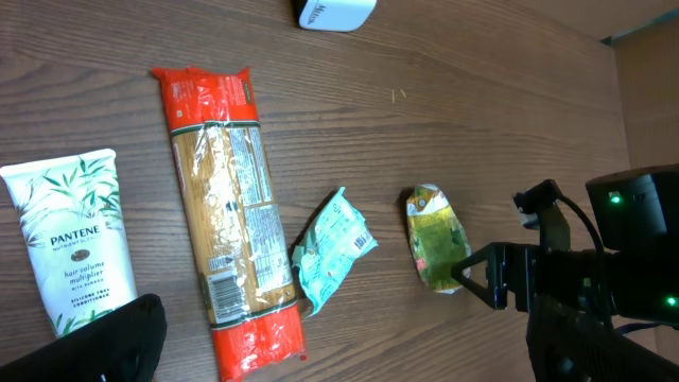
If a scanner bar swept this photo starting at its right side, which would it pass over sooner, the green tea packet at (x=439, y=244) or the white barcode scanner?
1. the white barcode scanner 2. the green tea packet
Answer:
2
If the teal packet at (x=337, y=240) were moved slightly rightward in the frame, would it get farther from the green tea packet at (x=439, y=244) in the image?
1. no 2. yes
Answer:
1
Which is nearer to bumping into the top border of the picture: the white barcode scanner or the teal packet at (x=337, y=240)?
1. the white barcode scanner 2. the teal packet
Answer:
1
